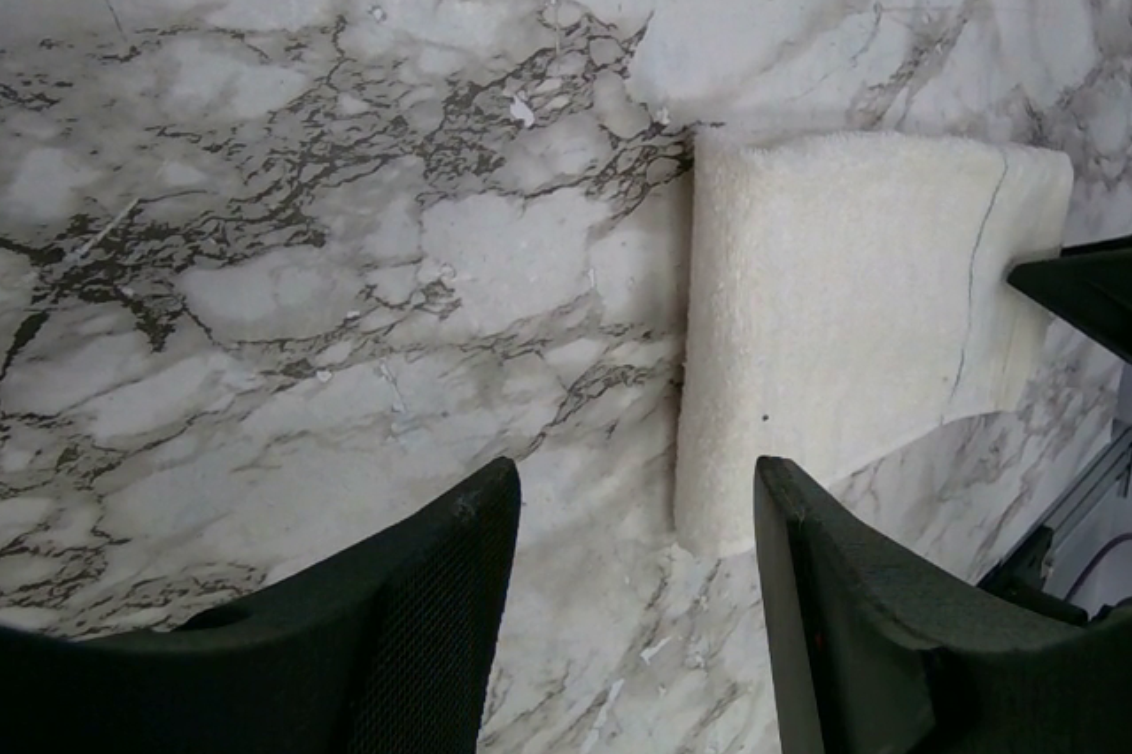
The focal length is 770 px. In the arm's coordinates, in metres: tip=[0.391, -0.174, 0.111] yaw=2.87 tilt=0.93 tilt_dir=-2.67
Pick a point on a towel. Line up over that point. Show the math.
Towel: at (867, 333)
Where the gripper would land: (402, 370)
Error right in the picture ~ 0.201 m
Error up in the picture ~ -0.021 m, after correcting for the viewing angle (in raw pixels, the point is above the landing spot)
Picture right, in the arm's axes = (cos(yaw), sin(yaw)) = (cos(2.87), sin(2.87)) = (-0.963, 0.268)
Picture up, in the arm's axes = (-sin(yaw), cos(yaw)) = (-0.268, -0.963)
Move = error right * picture right + error up * picture up = 0.201 * (-0.963, 0.268) + (-0.021) * (-0.268, -0.963) = (-0.188, 0.074) m
Goal = tip + move = (0.391, -0.174) + (-0.188, 0.074) = (0.203, -0.100) m
Length of the move = sqrt((-0.188)**2 + 0.074**2) = 0.202 m
Already lined up (within 0.02 m)? 0.202 >= 0.02, so no
